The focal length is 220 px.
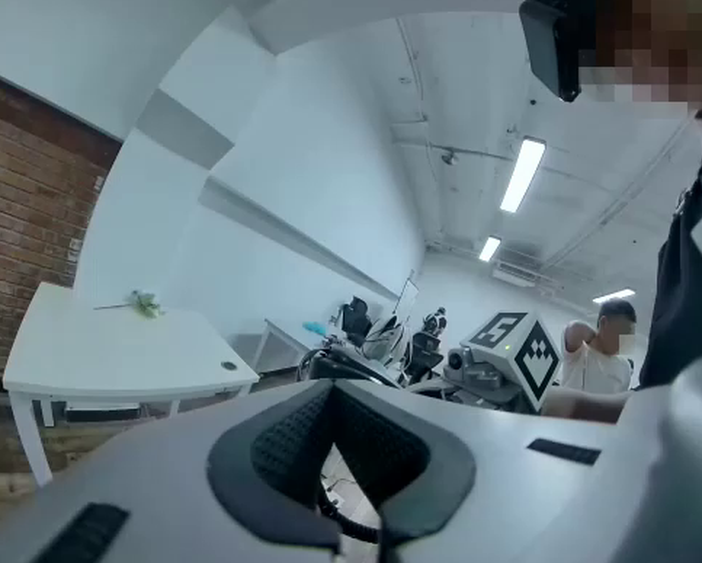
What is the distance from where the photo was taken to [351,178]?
194.0 cm

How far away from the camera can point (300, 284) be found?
2089 mm

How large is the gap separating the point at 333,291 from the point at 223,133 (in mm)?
2126

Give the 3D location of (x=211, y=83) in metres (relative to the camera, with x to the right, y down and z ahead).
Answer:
(-0.548, -0.802, 0.593)

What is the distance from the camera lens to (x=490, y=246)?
3.57 m

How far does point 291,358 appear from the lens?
2.39 meters

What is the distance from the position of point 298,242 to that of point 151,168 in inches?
50.89

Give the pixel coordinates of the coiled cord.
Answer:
(353,531)

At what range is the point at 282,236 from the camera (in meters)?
1.70

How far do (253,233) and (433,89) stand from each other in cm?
213.7

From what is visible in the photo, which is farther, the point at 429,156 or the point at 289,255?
the point at 429,156

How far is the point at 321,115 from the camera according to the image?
137.2cm

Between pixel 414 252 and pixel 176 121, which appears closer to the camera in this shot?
pixel 176 121

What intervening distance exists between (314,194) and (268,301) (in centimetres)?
98.4

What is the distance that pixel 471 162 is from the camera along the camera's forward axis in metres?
2.51

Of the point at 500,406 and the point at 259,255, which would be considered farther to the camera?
the point at 259,255

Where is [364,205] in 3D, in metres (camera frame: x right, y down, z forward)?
(0.149, -0.819, 2.303)

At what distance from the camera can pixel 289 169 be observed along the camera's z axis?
1.33 metres
